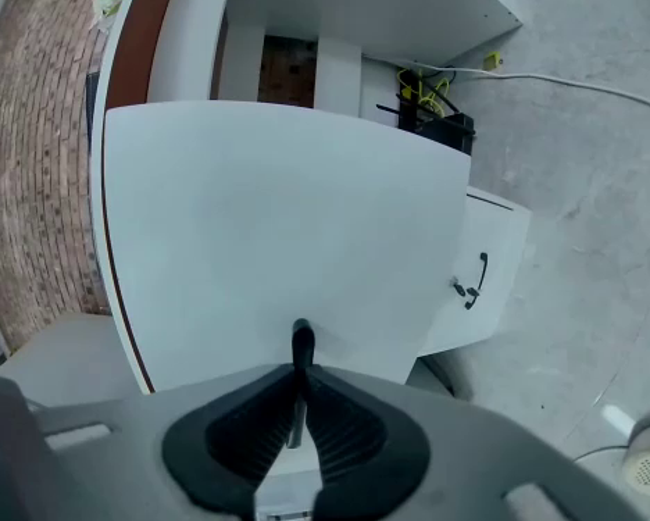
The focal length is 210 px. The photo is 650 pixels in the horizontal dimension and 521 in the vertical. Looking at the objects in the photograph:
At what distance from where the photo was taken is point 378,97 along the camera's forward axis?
0.662 metres

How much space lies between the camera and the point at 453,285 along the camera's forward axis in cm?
34.7

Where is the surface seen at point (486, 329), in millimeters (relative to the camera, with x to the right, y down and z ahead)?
(411, 171, 462)

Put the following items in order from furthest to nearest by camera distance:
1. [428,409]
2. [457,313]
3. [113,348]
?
[113,348], [457,313], [428,409]

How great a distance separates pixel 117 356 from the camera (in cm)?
43.9

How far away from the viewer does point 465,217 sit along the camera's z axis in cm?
32.5

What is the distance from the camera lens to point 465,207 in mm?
319

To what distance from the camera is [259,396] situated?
0.069m

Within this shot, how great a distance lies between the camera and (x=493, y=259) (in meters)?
0.384

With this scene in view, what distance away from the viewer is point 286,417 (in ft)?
0.296

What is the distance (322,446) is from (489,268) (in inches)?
18.23

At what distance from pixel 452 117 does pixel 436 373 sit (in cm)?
78.4

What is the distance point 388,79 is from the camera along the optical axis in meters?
0.652

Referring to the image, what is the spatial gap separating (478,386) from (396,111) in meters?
0.890

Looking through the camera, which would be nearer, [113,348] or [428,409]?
[428,409]

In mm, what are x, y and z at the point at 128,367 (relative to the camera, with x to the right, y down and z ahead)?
(-565, 319, 420)

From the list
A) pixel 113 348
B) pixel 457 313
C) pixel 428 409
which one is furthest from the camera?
pixel 113 348

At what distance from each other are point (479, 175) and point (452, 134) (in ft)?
0.491

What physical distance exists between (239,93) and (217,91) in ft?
0.229

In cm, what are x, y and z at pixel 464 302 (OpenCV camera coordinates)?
(28.4, 8.3, 39.3)

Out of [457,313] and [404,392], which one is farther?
[457,313]

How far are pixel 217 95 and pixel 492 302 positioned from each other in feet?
2.995

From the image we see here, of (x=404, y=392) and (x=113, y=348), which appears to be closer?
(x=404, y=392)
